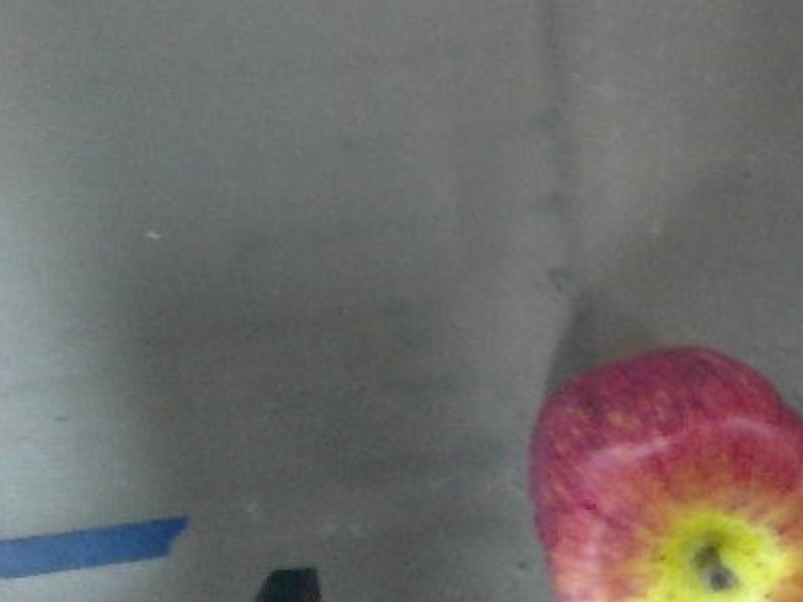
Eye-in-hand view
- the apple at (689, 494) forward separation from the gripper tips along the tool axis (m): 0.022
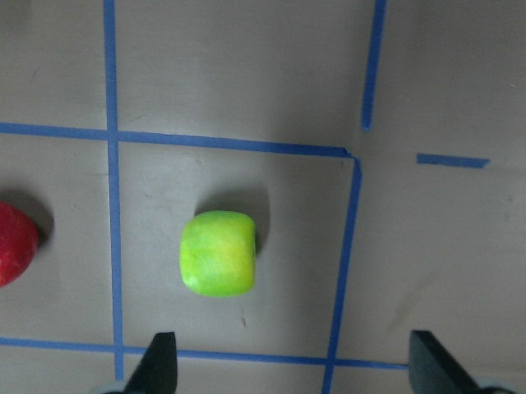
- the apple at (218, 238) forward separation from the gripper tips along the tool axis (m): 0.168
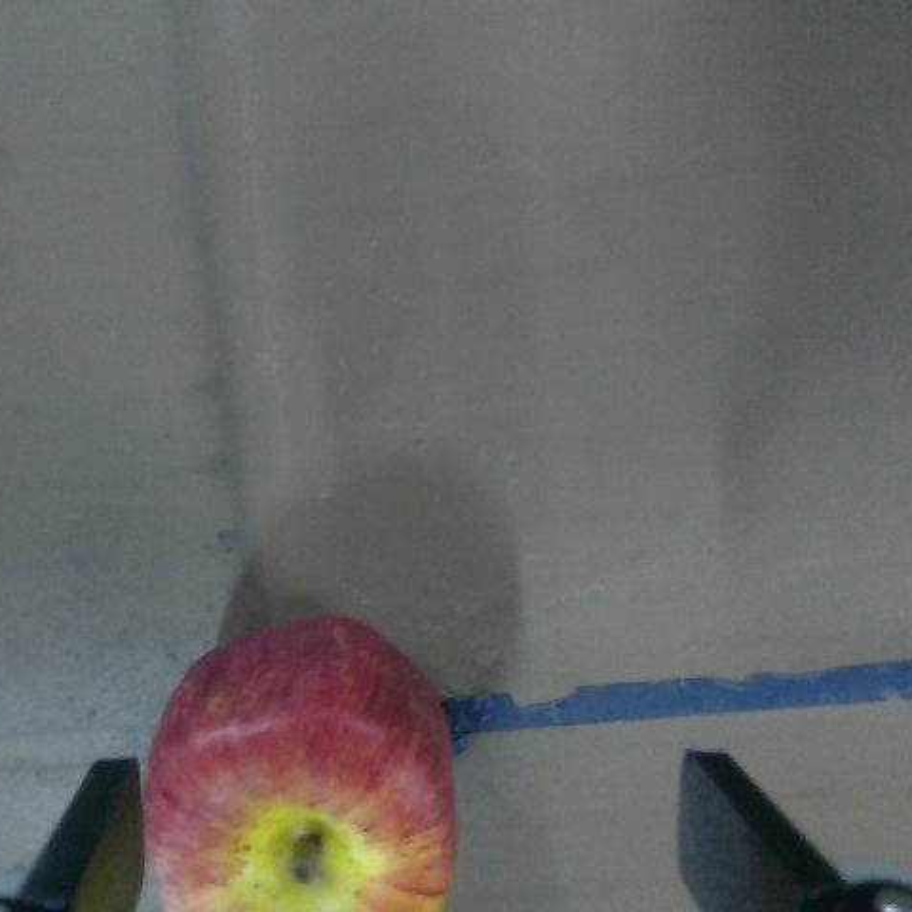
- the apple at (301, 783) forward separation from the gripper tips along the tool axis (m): 0.007
